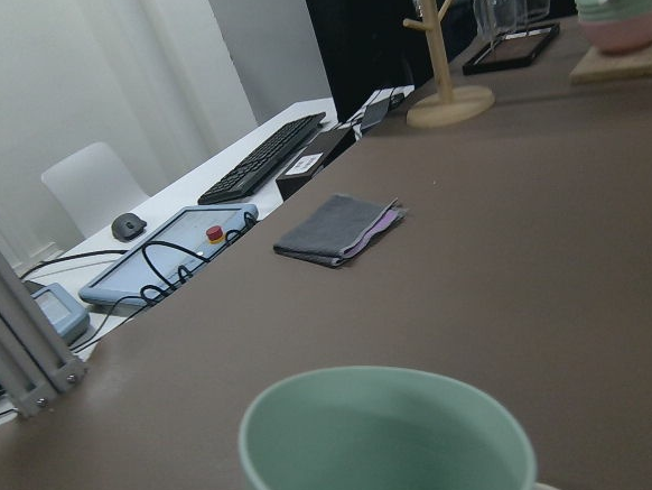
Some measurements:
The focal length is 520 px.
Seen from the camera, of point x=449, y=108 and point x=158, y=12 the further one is point x=158, y=12.
